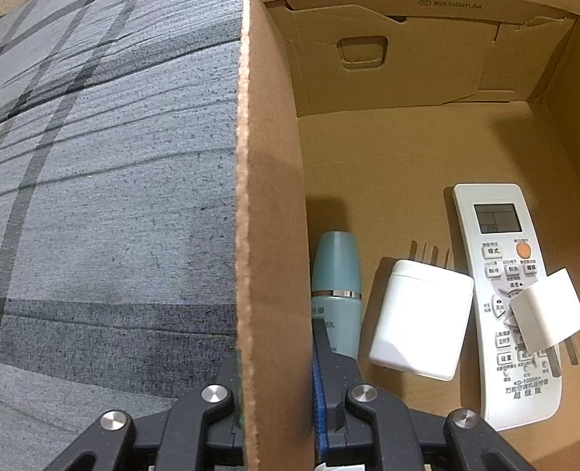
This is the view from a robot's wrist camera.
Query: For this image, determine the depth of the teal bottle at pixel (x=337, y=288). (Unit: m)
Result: I'd estimate 0.152 metres.
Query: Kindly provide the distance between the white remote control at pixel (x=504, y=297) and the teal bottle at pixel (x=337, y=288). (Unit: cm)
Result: It comes to 8.6 centimetres.
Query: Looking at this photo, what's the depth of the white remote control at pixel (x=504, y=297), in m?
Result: The white remote control at pixel (x=504, y=297) sits about 0.138 metres away.
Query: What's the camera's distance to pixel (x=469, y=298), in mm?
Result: I'd estimate 137 millimetres.
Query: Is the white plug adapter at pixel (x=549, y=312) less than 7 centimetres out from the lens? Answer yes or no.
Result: no
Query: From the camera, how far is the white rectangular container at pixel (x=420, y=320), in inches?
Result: The depth is 5.4 inches.
